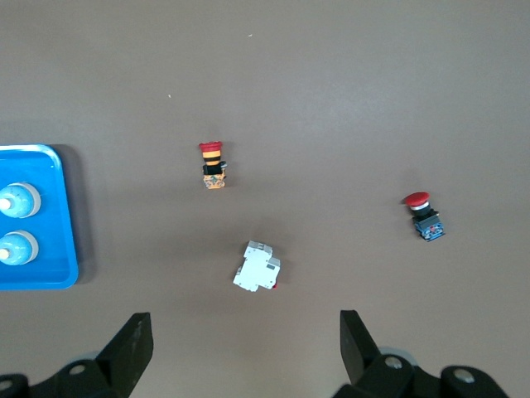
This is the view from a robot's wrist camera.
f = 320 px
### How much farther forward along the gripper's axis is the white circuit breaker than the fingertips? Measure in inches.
Close to 14.9 inches.

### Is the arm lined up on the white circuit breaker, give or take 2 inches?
no

